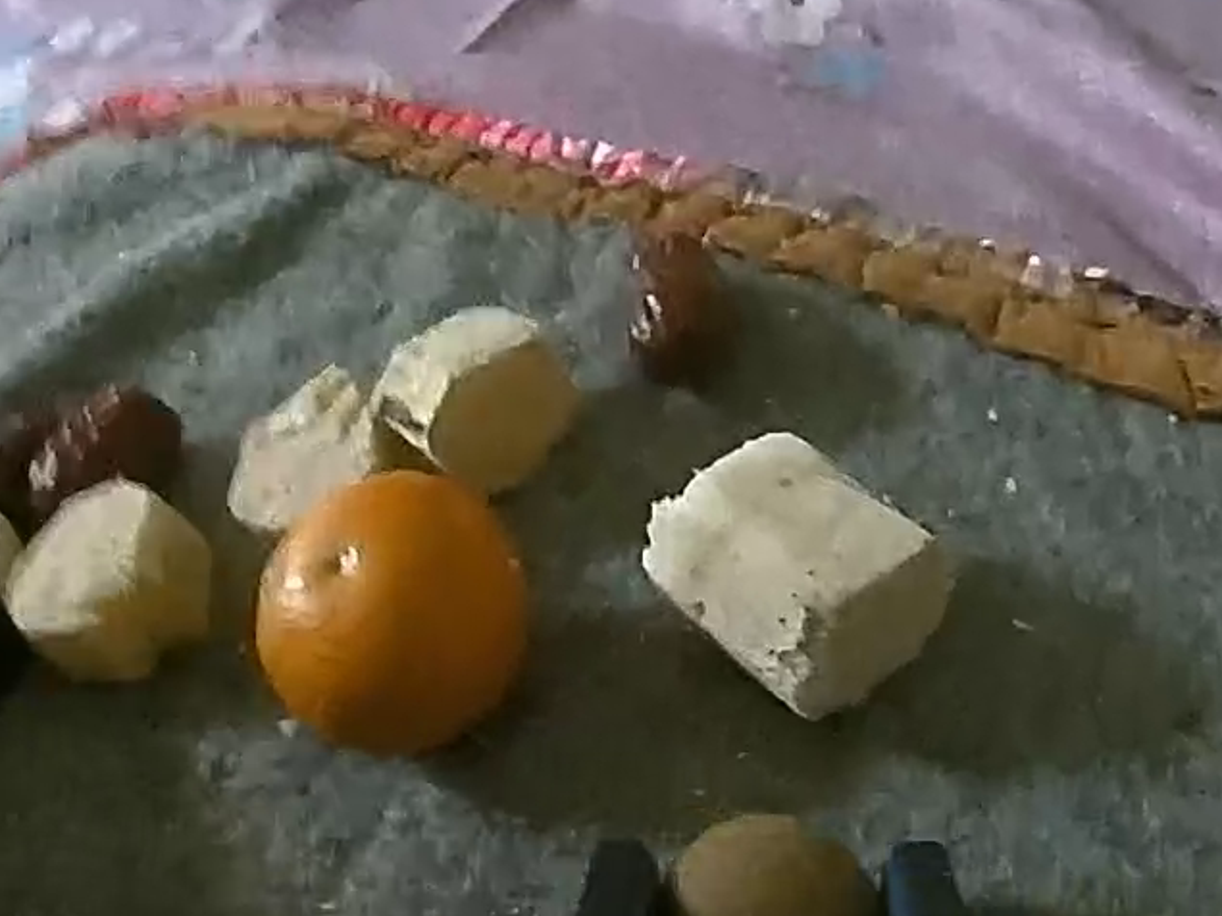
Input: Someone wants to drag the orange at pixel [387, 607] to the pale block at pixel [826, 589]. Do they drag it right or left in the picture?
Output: right
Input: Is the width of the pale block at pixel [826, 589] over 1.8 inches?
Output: nope
